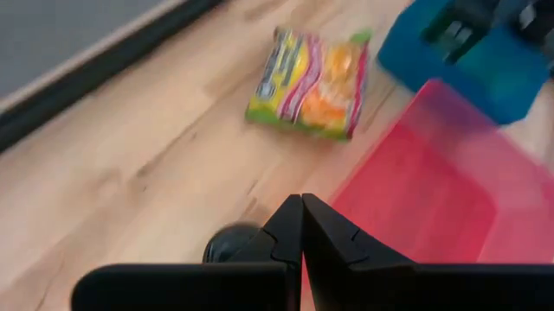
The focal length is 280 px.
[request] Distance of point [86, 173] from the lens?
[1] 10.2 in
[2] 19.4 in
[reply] 1
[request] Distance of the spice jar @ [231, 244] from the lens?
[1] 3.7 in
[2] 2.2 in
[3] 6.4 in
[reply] 3
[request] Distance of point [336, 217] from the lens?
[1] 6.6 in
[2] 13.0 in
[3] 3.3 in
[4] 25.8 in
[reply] 3
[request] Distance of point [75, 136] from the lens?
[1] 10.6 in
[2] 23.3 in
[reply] 1
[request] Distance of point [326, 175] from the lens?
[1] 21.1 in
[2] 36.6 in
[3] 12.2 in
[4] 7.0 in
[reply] 3
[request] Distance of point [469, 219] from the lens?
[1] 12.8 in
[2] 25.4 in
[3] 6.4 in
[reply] 1
